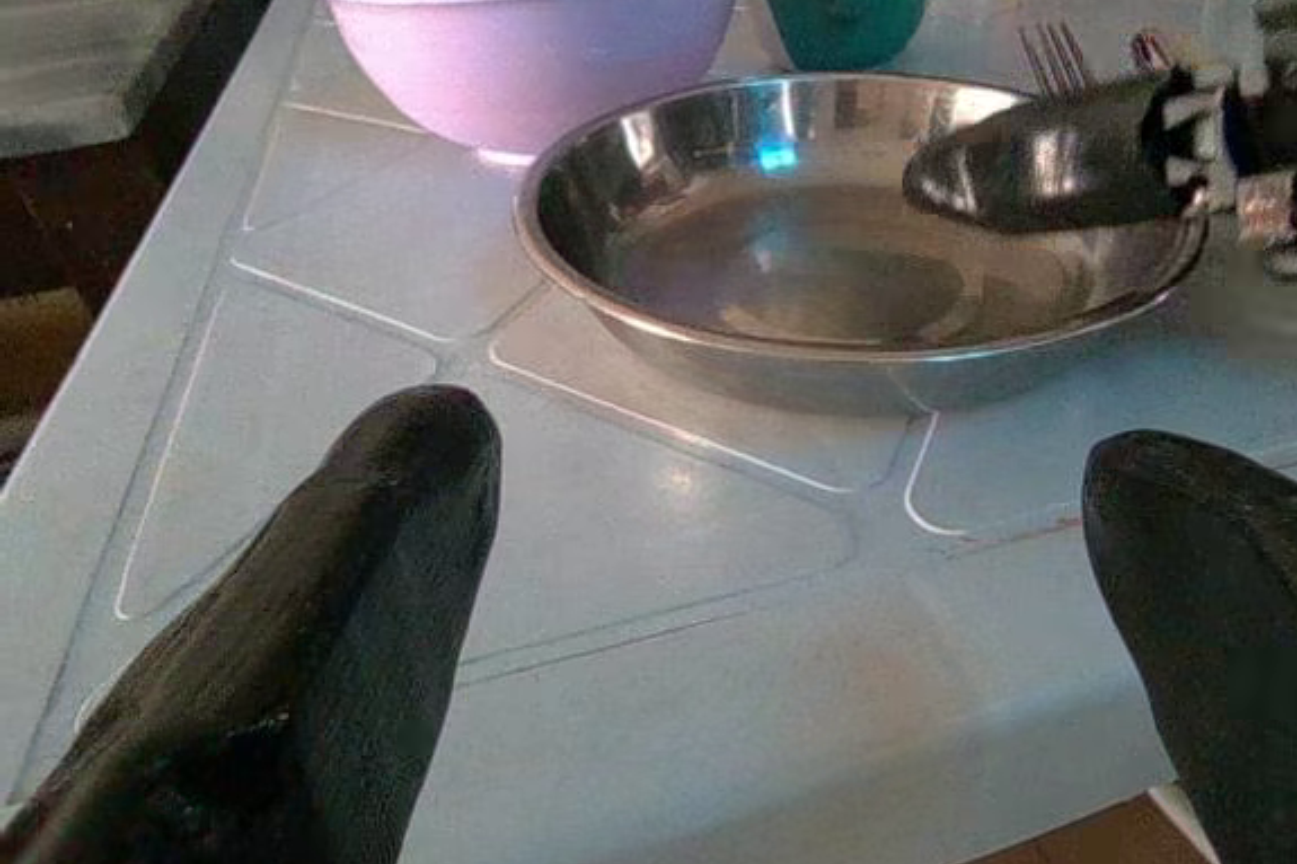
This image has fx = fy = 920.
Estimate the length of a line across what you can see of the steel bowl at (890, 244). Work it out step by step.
Real size ≈ 14.3 cm
Edges: (518, 231), (1197, 255)
Size in the image = sqrt((1197 - 518)^2 + (255 - 231)^2) = 679 px
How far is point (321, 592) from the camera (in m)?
0.064
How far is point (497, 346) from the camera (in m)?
0.225
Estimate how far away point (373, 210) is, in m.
0.300
